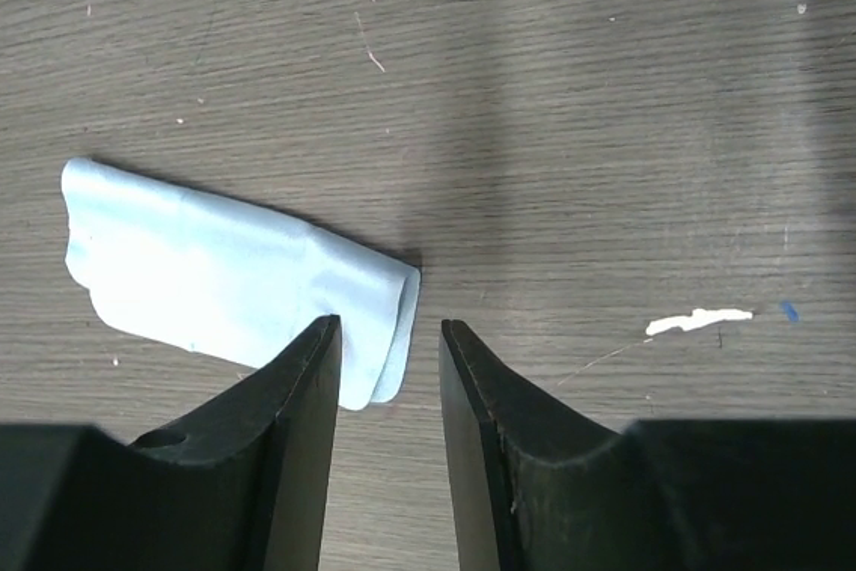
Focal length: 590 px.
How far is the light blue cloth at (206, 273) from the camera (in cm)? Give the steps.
True size ≈ 14.4 cm
Endpoints: (69, 226), (409, 343)
Size in the image = √((409 − 69)² + (343 − 226)²) = 360 px
Depth = focal length × true size ÷ size in the image = 590 × 14.4 ÷ 360 = 23.6 cm
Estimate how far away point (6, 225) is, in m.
0.252
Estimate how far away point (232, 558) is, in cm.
6.1
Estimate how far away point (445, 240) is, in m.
0.201
